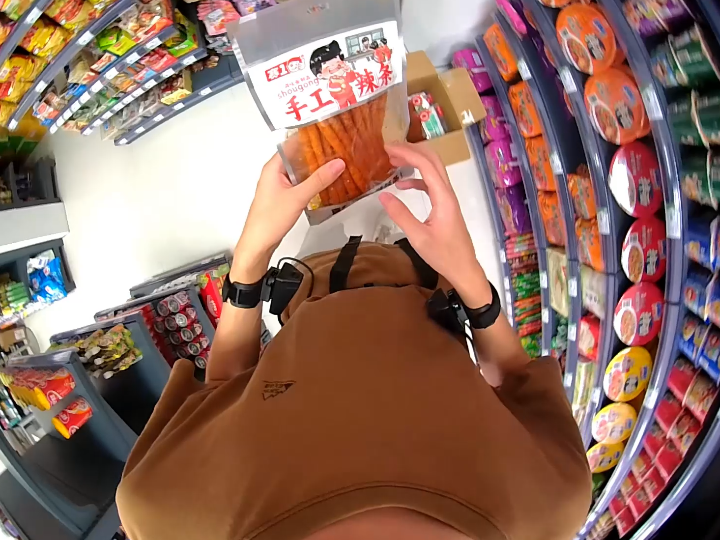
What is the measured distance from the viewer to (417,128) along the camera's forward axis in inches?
47.58

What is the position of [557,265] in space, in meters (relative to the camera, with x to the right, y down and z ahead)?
(0.759, -0.012, 0.988)

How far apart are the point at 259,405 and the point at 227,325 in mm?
154

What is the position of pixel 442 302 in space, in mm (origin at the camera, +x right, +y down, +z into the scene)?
(104, 41, 373)

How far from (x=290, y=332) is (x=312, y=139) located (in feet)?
0.735

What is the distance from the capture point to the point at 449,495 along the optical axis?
159mm

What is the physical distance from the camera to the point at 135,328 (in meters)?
0.772

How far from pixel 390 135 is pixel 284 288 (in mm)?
220

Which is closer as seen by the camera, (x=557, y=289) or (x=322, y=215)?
(x=322, y=215)

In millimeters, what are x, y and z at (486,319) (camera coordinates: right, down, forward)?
(153, 59, 341)

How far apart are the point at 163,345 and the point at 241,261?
1.179m

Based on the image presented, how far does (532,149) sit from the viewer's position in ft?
3.064

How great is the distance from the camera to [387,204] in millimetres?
308

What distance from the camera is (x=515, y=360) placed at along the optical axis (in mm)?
380

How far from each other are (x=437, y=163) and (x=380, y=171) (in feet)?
0.237

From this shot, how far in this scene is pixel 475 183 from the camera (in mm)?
1484

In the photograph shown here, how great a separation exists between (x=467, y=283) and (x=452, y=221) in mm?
75

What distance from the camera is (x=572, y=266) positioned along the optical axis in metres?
0.881

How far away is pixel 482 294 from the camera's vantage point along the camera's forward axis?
338 mm
